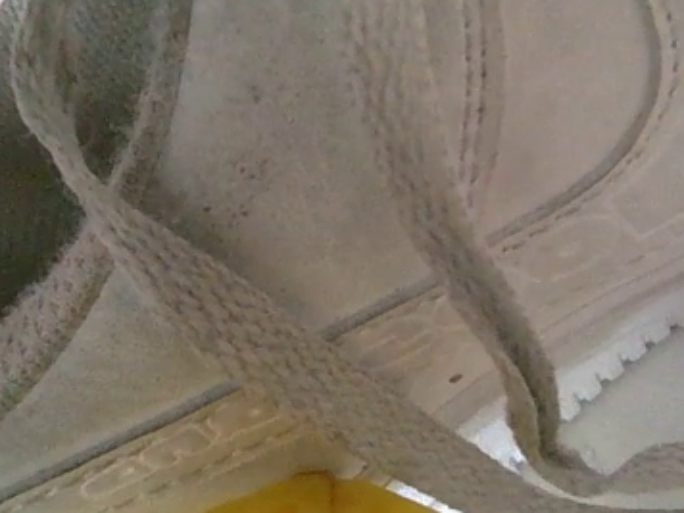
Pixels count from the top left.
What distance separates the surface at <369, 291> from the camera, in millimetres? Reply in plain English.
Roughly 73 mm from the viewpoint.
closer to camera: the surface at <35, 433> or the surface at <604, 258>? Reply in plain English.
The surface at <35, 433> is closer to the camera.
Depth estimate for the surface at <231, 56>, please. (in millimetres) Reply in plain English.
About 61 mm from the camera.
